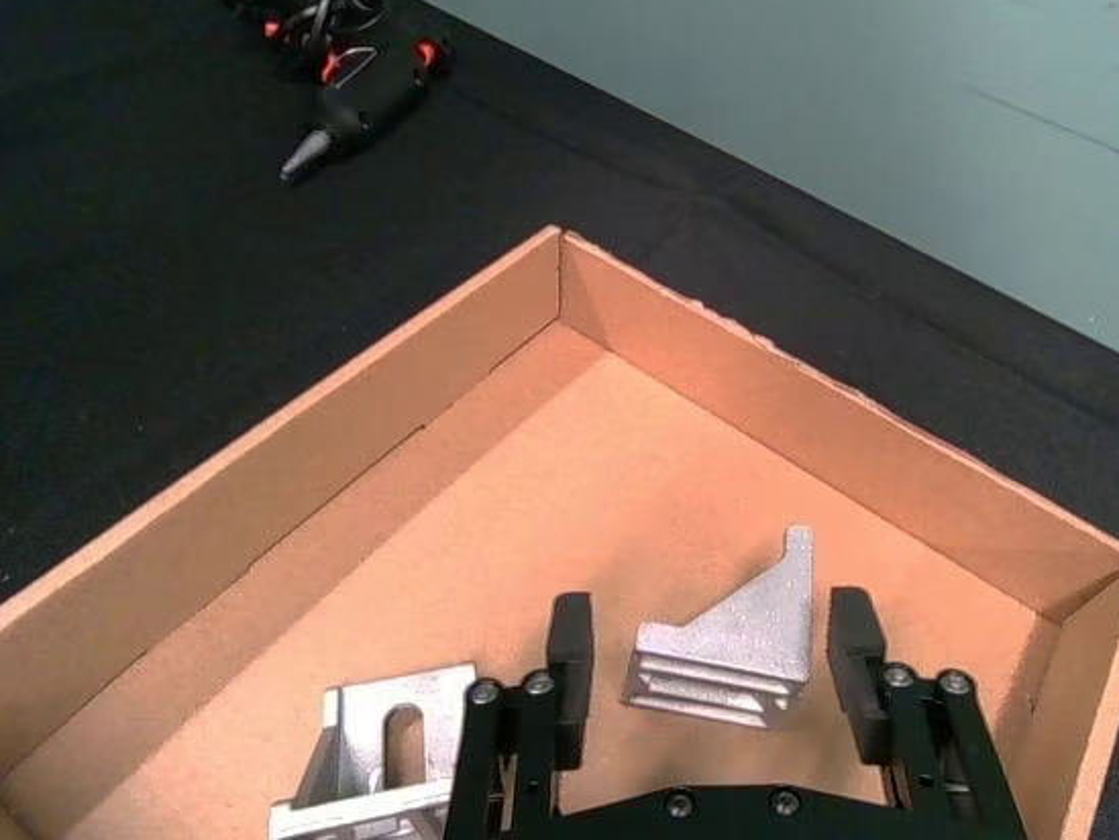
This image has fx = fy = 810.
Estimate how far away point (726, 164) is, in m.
0.370
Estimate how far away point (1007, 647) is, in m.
0.225
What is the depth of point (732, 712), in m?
0.189
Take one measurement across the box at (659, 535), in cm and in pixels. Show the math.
Physical span ~ 24.1 cm
Endpoints: (104, 535), (1103, 535)
Apparent span = 1103 - 104 = 999 px
